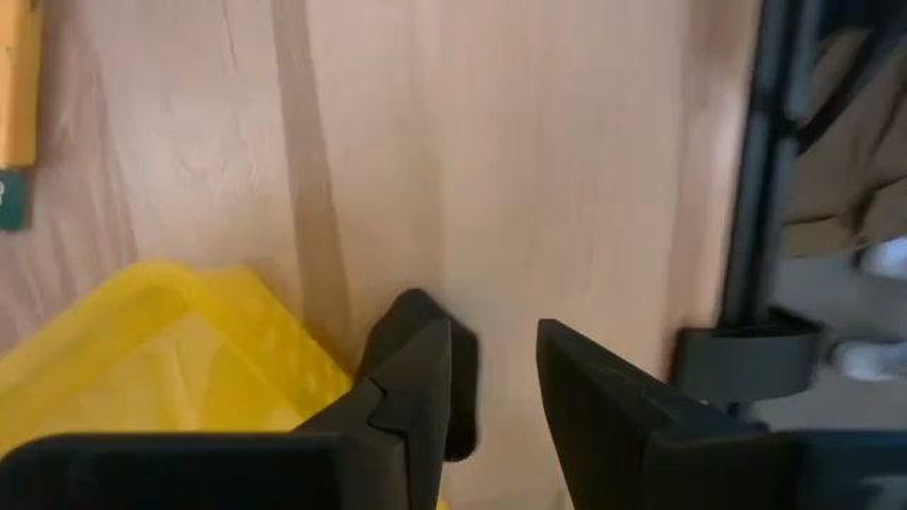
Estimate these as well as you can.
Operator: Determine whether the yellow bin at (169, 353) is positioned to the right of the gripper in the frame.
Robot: no
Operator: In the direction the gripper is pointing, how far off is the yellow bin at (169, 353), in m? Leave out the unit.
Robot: 0.022
